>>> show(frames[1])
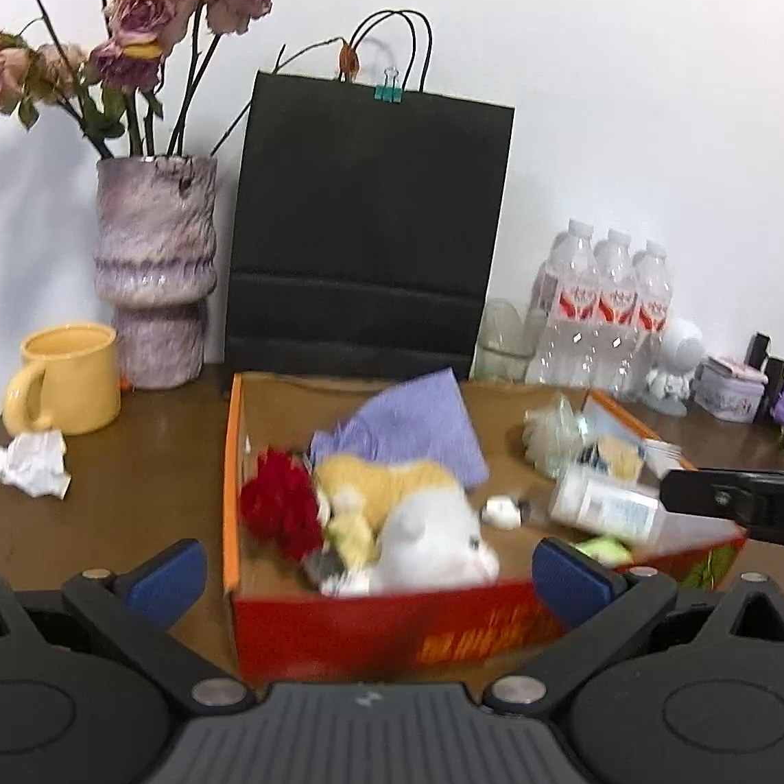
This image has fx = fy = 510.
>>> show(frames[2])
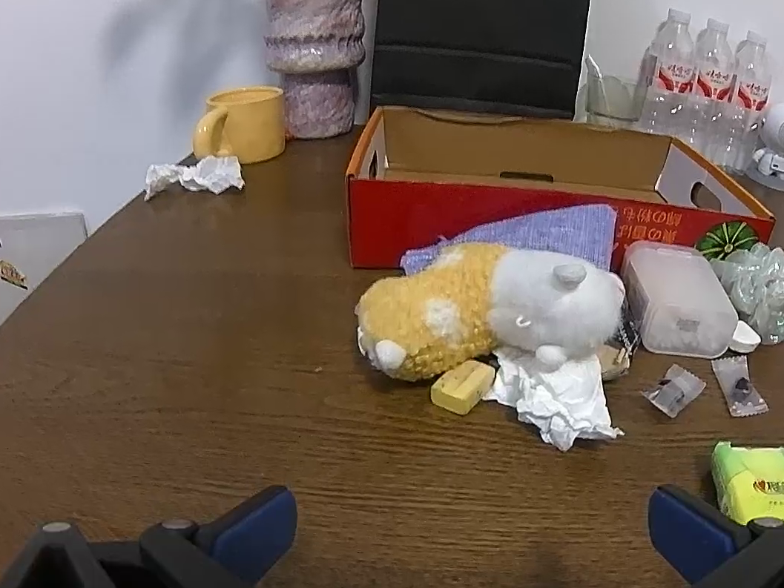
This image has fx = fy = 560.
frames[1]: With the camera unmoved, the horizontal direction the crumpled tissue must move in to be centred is right.
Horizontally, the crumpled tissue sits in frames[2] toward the right.
